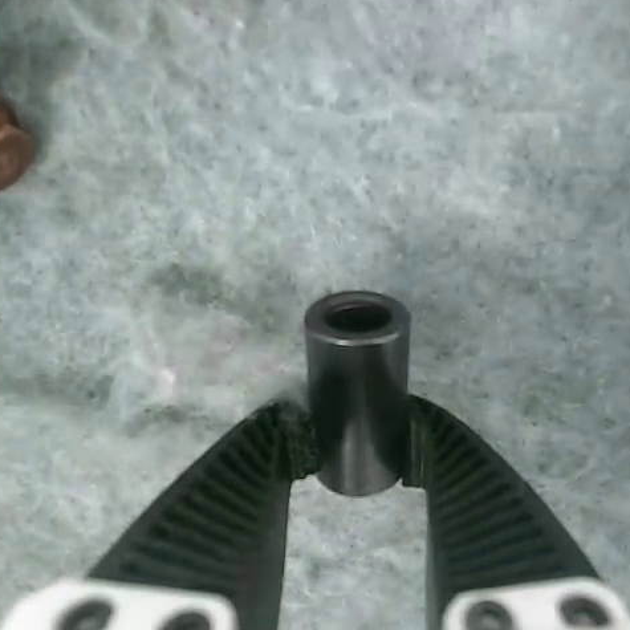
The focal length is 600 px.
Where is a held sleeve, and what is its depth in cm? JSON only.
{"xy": [357, 379], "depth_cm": 10.4}
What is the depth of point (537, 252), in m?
0.13
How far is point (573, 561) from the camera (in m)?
0.08
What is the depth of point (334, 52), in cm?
12.3
